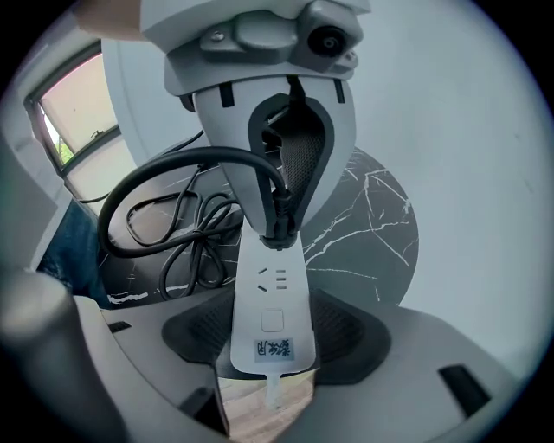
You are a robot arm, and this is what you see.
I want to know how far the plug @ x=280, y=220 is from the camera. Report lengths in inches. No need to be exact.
4 in or so.

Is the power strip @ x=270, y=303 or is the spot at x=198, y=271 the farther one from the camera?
I'd go with the spot at x=198, y=271.

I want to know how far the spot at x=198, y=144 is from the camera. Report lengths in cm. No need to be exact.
The spot at x=198, y=144 sits about 33 cm away.

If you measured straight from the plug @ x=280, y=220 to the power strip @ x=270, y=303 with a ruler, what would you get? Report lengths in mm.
Approximately 59 mm.

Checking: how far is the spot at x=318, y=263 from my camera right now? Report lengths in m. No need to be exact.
Around 0.13 m.

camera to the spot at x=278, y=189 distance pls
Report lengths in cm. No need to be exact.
It's about 8 cm away.

